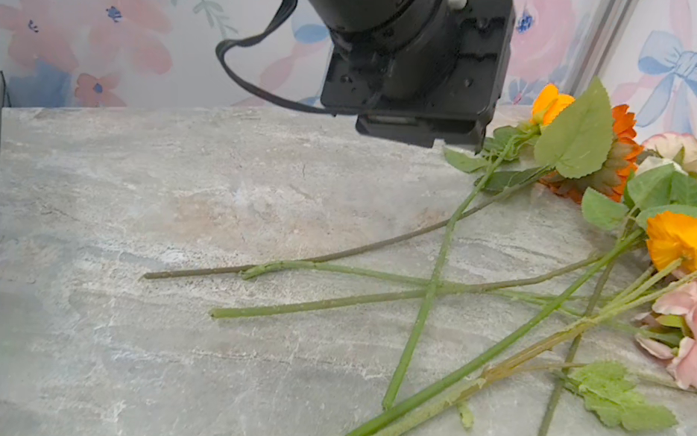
Less than 0.72 metres between the lens and the point at [74, 211]?
Answer:
Yes.
Work out how far the point at [474, 186] is from the camera's viewpoint. Give it in m. Reply in plain English.
Answer:
0.495 metres from the camera.
By what amount is the point at [80, 91] deeper than the point at [170, 264], in m? Reply in plain English.
Answer:
That's about 0.191 metres.
How far does the point at [146, 247] lie from the point of view of this shot, in m? Reply in plain English.
Answer:
I'd say 0.348 metres.
Which is nearer to us in this shot, the point at [522, 291] or the point at [511, 182]? Reply in plain English.
Answer:
The nearer one is the point at [522, 291].
Could you work out the distance between the point at [146, 247] and the point at [74, 211], in m? Reply in plain English.
Answer:
About 0.061 metres, straight-line.
dist the point at [170, 264] to the point at [522, 291], in m? Reply in plain English.
Answer:
0.258 metres or so.
